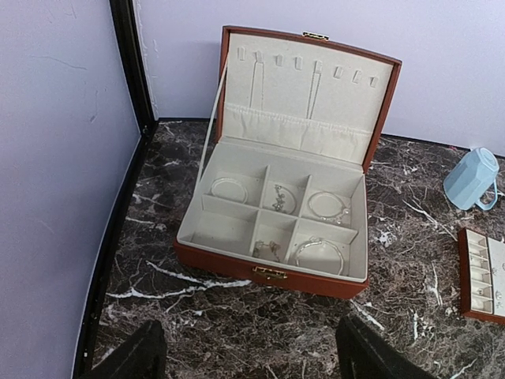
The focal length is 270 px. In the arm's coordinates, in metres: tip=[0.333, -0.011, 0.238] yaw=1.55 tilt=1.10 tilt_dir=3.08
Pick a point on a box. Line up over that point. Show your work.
Box: at (276, 216)
Spot straight below the gripper: (238, 362)
Error right in the picture ~ 0.048 m
Error up in the picture ~ 0.180 m
Picture right, in the arm's axes = (cos(yaw), sin(yaw)) = (cos(1.55), sin(1.55)) = (0.021, 1.000)
Picture up, in the arm's axes = (-sin(yaw), cos(yaw)) = (-1.000, 0.021)
Move = error right * picture right + error up * picture up = 0.048 * (0.021, 1.000) + 0.180 * (-1.000, 0.021) = (-0.179, 0.052) m
Goal = tip + move = (0.333, -0.011) + (-0.179, 0.052) = (0.154, 0.041) m
Length of the move = sqrt((-0.179)**2 + 0.052**2) = 0.186 m
Already lined up (within 0.02 m)? 0.186 >= 0.02, so no
